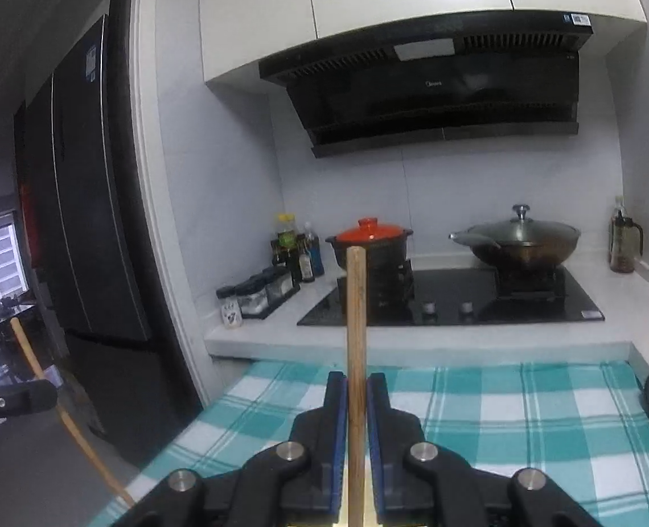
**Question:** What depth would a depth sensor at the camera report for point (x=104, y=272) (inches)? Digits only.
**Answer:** 37.4

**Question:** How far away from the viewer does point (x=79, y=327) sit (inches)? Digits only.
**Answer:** 45.8

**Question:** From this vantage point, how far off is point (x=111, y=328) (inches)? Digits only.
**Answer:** 40.2

